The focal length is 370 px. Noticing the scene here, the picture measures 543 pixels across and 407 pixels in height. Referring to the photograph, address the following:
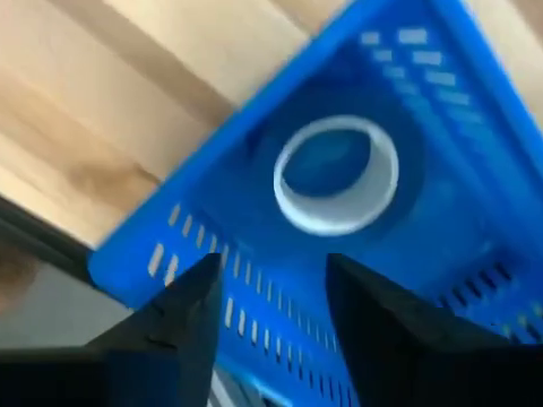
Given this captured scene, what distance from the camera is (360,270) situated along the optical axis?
9.4 centimetres

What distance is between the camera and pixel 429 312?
0.073m

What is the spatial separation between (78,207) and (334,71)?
0.397 feet

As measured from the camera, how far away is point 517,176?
0.119m

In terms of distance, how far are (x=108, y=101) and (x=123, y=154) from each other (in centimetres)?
2.2

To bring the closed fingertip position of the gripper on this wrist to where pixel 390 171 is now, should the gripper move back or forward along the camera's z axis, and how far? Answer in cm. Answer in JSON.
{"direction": "forward", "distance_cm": 3.0}

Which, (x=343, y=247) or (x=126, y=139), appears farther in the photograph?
(x=343, y=247)

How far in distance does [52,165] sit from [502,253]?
198mm

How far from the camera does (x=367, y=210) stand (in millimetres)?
145

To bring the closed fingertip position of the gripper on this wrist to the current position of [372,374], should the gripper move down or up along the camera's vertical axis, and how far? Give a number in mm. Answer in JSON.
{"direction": "down", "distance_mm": 17}

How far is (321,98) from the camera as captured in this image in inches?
5.30

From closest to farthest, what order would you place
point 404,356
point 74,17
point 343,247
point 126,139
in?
point 404,356 < point 74,17 < point 126,139 < point 343,247

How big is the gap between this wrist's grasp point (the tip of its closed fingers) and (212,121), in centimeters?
6.5

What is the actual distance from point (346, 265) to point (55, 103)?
121 mm

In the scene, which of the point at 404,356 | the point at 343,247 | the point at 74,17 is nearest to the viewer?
the point at 404,356

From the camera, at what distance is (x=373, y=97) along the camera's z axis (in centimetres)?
13.6

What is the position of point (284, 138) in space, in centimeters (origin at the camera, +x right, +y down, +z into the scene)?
(0.5, -2.5, 14.1)

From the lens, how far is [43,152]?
14.3cm

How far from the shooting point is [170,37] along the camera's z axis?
12.5cm

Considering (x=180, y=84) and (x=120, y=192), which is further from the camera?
(x=120, y=192)

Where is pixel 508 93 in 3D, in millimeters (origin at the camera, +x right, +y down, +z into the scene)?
(58, -27, 95)

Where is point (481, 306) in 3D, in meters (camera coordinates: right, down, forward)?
(0.091, 0.045, 0.167)

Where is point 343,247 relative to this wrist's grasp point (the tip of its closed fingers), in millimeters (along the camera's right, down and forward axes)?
(30, 1, 59)

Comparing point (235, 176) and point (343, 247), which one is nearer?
point (235, 176)

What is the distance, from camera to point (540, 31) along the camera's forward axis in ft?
0.437

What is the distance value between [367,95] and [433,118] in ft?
0.082

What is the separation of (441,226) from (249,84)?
0.345ft
